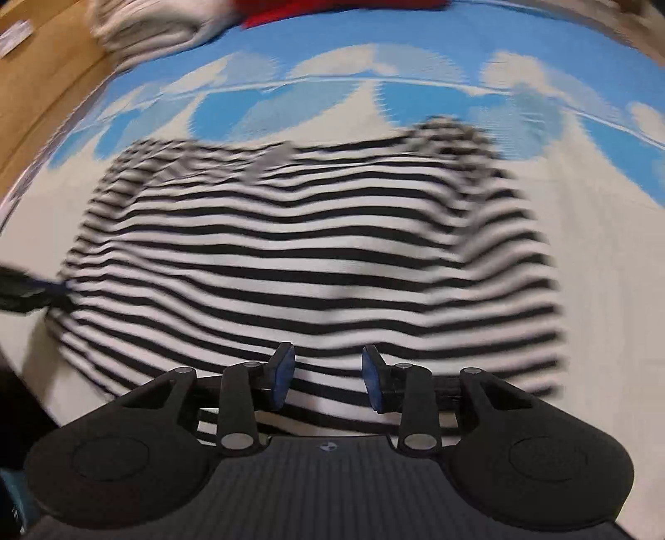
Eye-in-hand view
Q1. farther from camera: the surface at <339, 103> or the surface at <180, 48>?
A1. surface at <180, 48>

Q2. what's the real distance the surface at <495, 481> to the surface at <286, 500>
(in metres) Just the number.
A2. 0.037

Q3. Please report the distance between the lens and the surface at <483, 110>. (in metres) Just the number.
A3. 0.331

